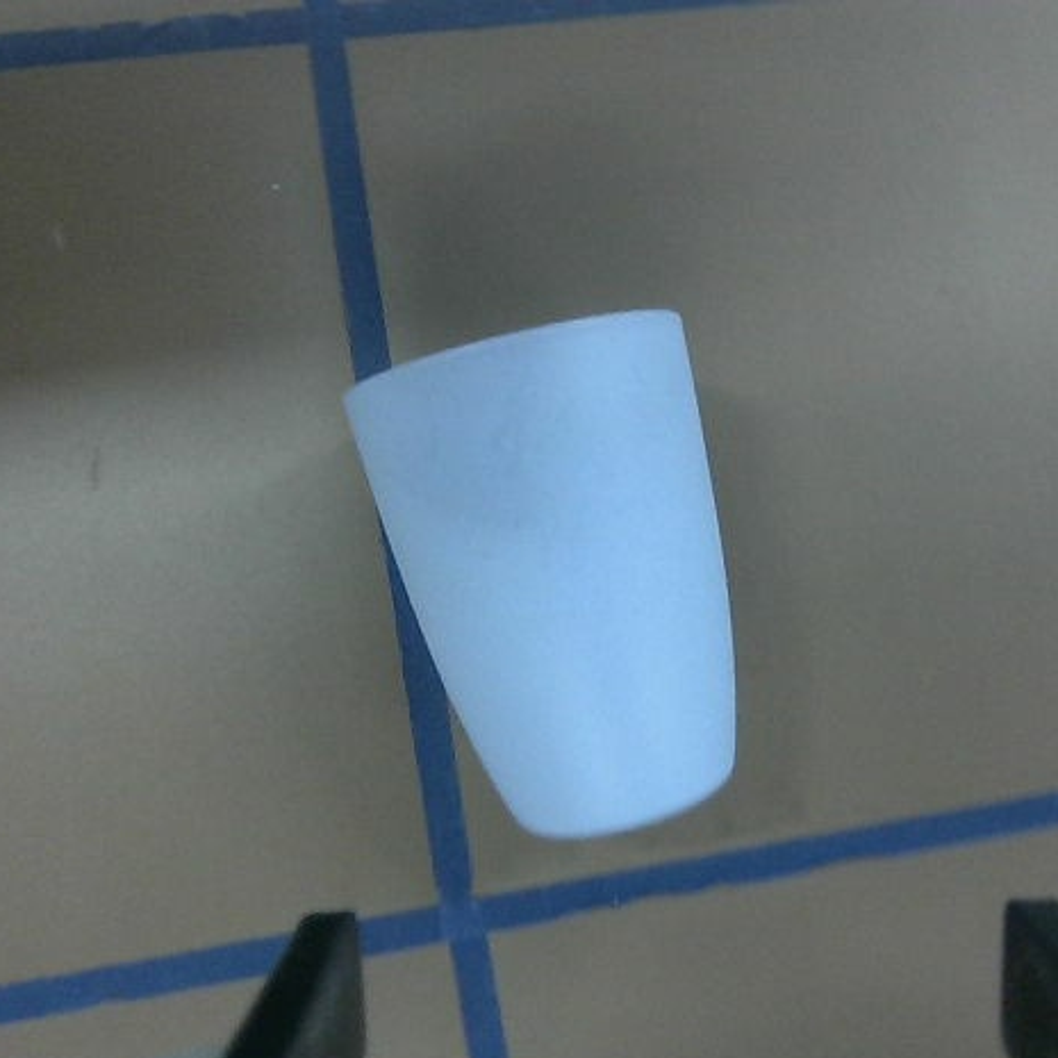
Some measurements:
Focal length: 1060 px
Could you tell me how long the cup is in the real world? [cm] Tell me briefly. Maybe 10.7 centimeters.
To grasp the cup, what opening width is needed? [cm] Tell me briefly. Just about 7.0 centimeters.
